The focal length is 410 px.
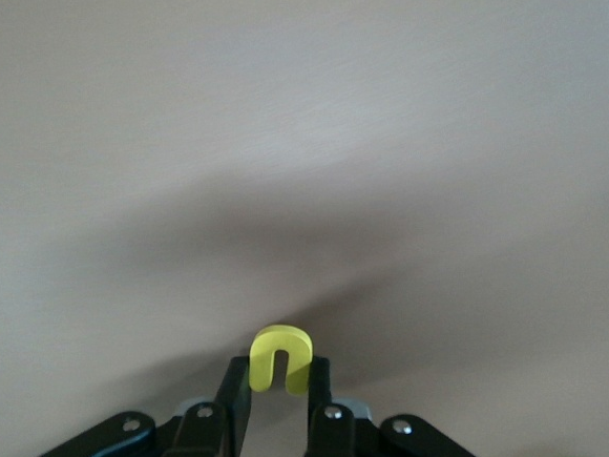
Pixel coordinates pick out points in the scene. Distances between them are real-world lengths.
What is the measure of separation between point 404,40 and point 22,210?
0.16 metres

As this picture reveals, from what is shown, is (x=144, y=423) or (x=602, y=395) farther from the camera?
(x=602, y=395)

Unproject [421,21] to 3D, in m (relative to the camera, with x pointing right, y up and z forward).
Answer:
(0.044, 0.079, 0.154)

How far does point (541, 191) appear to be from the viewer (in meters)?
0.16

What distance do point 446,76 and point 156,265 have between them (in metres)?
0.14

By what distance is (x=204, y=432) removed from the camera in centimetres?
10.8

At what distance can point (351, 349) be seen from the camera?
0.545 ft

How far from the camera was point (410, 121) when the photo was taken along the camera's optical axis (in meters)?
0.16

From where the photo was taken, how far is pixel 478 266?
0.16 meters

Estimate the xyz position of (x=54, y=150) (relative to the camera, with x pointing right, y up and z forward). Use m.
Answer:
(-0.096, 0.030, 0.155)

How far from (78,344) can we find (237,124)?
10.9 cm

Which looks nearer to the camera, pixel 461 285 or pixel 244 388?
pixel 244 388

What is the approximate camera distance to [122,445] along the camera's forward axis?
0.10 metres

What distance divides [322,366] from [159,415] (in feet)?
0.24

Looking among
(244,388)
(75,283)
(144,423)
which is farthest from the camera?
(75,283)

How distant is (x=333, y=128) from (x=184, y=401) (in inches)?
4.95

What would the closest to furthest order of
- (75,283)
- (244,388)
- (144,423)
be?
1. (144,423)
2. (244,388)
3. (75,283)

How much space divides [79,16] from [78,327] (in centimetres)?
11.9

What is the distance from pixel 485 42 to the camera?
156 mm

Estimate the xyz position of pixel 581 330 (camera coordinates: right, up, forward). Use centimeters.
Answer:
(11.6, -4.3, 16.8)

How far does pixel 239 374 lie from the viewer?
5.61 inches

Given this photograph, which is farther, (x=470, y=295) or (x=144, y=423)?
(x=470, y=295)

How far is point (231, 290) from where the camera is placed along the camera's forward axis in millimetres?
163
